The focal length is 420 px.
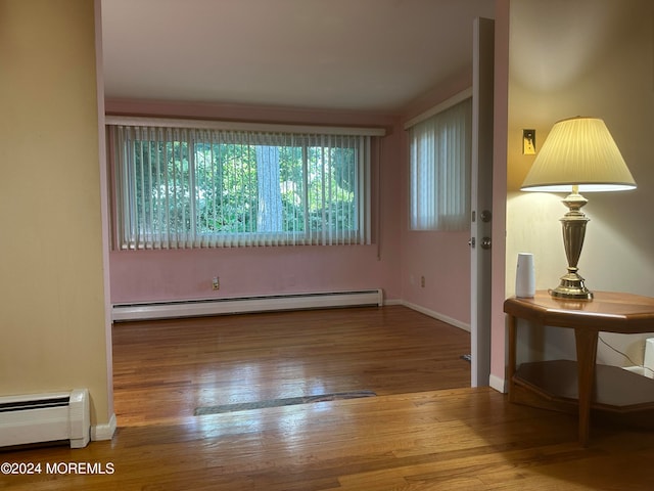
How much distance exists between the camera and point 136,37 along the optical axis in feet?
9.17

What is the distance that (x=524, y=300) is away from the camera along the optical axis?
1902 mm

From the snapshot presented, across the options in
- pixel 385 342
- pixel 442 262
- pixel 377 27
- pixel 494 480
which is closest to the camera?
pixel 494 480

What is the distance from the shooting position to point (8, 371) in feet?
5.46

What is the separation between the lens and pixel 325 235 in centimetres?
473

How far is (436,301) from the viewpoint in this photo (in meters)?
4.27

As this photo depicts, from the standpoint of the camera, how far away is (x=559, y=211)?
2168 millimetres

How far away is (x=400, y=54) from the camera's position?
124 inches

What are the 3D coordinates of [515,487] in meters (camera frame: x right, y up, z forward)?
(0.64, -0.82, 1.41)

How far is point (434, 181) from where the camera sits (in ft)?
13.7

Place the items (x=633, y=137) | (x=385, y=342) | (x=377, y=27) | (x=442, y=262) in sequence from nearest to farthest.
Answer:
(x=633, y=137) < (x=377, y=27) < (x=385, y=342) < (x=442, y=262)

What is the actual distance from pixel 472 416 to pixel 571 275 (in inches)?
31.4

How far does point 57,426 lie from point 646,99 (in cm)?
313

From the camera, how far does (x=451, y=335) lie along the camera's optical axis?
3635mm

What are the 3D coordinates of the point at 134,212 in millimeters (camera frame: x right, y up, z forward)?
(-1959, 338, 4238)

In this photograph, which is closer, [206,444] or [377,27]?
[206,444]

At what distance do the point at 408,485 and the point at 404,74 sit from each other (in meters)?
3.15

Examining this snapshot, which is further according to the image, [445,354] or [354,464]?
[445,354]

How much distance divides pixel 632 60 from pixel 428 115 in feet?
6.82

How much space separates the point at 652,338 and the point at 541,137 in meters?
1.24

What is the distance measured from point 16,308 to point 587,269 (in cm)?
267

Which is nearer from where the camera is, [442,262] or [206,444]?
[206,444]

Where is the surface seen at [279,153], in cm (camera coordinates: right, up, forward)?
(-52, 100, 457)
